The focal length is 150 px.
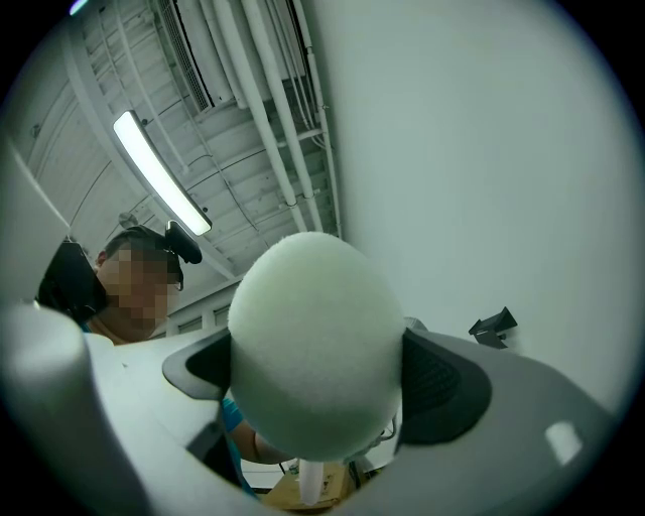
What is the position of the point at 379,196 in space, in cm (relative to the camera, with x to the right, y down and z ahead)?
(36.2, -36.6, 87.6)

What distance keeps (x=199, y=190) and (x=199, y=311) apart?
185.9 cm

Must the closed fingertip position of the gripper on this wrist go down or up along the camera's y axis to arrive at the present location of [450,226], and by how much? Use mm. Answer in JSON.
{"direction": "up", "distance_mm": 169}

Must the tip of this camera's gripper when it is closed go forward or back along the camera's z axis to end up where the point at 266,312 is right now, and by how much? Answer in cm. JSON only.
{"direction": "back", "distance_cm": 3.0}

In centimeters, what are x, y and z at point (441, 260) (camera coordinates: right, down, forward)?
(57.0, 2.5, 61.0)

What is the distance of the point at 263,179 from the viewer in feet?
4.491

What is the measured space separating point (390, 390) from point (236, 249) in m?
2.108

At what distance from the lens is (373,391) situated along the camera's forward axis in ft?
0.225

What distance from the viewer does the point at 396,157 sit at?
60.1 centimetres

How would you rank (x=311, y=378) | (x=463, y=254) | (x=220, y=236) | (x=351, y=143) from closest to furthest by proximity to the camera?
(x=311, y=378)
(x=463, y=254)
(x=351, y=143)
(x=220, y=236)

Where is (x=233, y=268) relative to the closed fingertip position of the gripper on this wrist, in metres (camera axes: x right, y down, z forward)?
(-1.212, 0.134, 1.851)

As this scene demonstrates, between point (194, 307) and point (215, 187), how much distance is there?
77.23 inches

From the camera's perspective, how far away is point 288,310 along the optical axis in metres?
0.076

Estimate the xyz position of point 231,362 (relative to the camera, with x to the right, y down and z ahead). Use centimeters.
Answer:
(-5.5, 6.6, 7.5)

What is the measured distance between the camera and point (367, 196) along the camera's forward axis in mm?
1014

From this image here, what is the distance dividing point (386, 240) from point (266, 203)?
1.271 m

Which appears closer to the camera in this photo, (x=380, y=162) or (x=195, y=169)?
(x=380, y=162)

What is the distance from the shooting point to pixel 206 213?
4.387 ft

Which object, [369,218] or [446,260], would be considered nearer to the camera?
[446,260]

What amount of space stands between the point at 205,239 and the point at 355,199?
5.549 ft

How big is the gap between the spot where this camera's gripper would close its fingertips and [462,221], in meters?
0.648

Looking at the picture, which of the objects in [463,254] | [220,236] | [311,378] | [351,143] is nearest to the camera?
[311,378]

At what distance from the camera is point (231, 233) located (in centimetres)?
164.3

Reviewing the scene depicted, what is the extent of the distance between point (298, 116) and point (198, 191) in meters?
1.120

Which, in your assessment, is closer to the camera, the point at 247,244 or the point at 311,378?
the point at 311,378

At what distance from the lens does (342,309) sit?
0.255ft

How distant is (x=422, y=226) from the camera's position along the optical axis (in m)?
0.650
